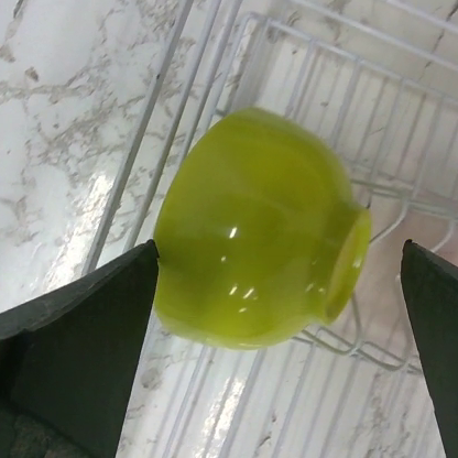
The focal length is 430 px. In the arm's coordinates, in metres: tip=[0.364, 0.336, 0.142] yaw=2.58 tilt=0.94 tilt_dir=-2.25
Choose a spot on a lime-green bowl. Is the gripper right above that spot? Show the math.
Lime-green bowl: pixel (261, 237)
Spot straight below the gripper: (276, 254)
Offset right in the picture ≈ -0.006 m
Offset up in the picture ≈ 0.006 m
Picture right, in the arm's axes = (cos(yaw), sin(yaw)) = (cos(2.58), sin(2.58)) = (-0.846, 0.533)
Picture up, in the arm's axes = (-sin(yaw), cos(yaw)) = (-0.533, -0.846)
Move = offset right * picture right + offset up * picture up = -0.006 * (-0.846, 0.533) + 0.006 * (-0.533, -0.846) = (0.002, -0.008) m
Goal = tip + move = (0.364, 0.336) + (0.002, -0.008) = (0.366, 0.328) m
Length of the move = sqrt(0.002^2 + (-0.008)^2) = 0.008 m
Lined up (within 0.02 m)? 0.008 < 0.02, so yes
